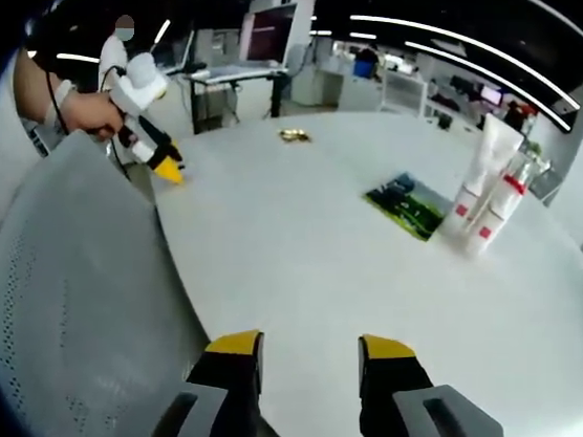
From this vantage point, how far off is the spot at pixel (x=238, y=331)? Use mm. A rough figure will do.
163 millimetres
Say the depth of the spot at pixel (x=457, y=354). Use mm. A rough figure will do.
140 millimetres
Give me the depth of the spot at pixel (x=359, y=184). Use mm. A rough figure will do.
339 millimetres
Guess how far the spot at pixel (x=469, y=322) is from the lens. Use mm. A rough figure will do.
165 millimetres
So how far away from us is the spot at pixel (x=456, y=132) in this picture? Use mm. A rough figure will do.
1670 millimetres
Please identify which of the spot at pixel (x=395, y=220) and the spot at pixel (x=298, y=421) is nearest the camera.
the spot at pixel (x=298, y=421)
